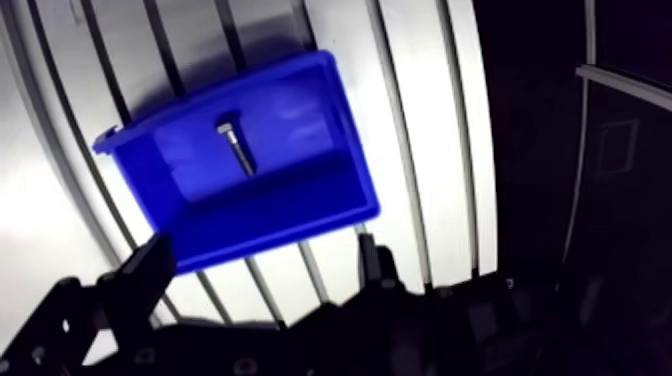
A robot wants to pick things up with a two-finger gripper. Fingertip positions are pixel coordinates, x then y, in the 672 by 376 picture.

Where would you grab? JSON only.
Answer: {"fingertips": [[221, 154], [257, 139]]}

